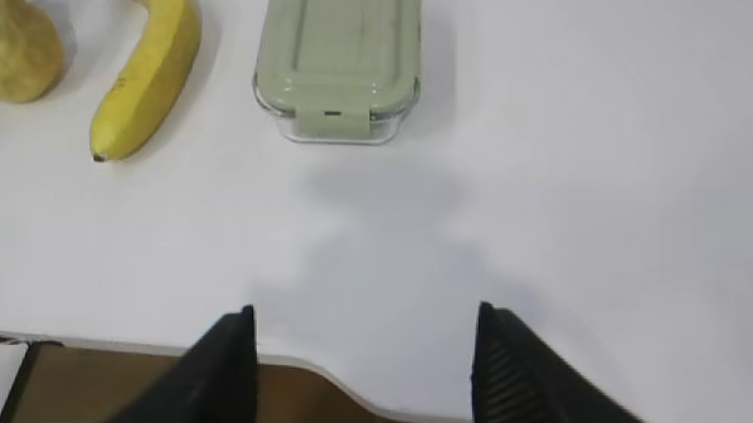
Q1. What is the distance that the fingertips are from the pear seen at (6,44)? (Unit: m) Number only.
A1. 0.406

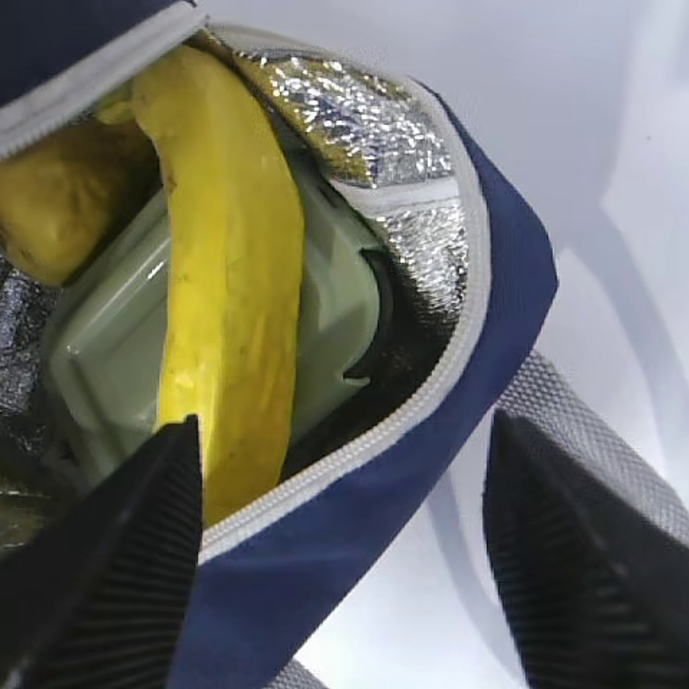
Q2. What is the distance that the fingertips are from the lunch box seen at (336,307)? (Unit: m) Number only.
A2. 0.106

